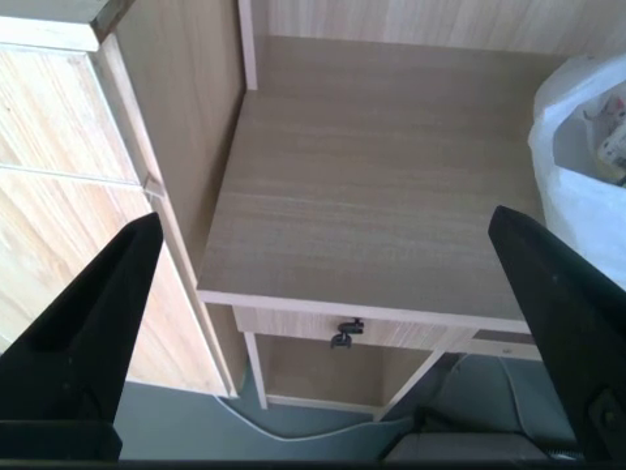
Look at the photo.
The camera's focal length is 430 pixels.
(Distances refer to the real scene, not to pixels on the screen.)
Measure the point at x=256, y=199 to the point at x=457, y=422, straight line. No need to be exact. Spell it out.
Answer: thirty-three inches
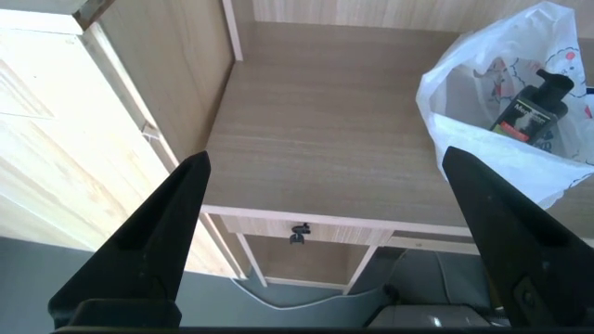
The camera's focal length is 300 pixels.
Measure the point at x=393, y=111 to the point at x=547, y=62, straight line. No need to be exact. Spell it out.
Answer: nine inches
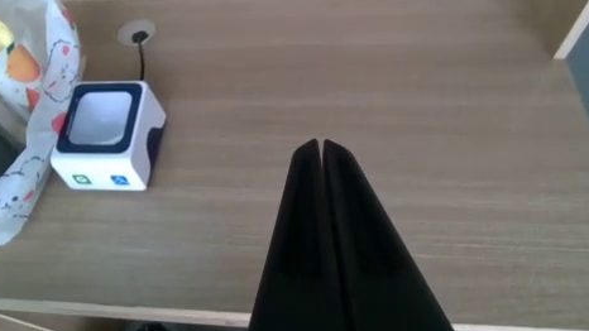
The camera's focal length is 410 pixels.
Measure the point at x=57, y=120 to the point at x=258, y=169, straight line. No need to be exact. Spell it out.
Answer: nine inches
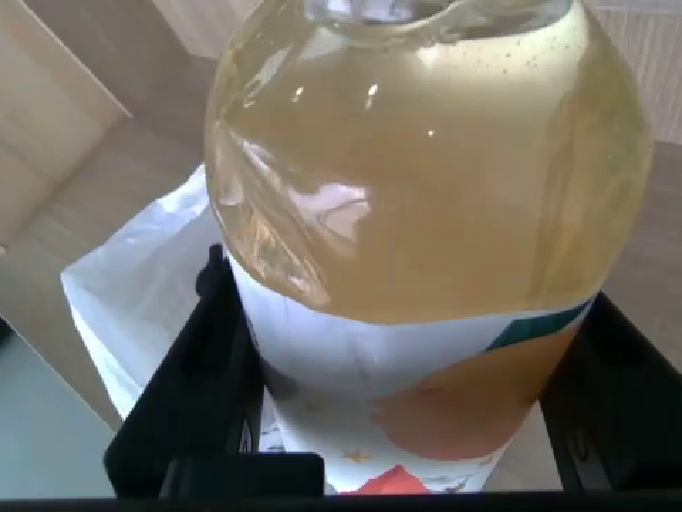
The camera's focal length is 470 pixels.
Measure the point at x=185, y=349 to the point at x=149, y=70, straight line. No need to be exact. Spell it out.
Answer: twenty-eight inches
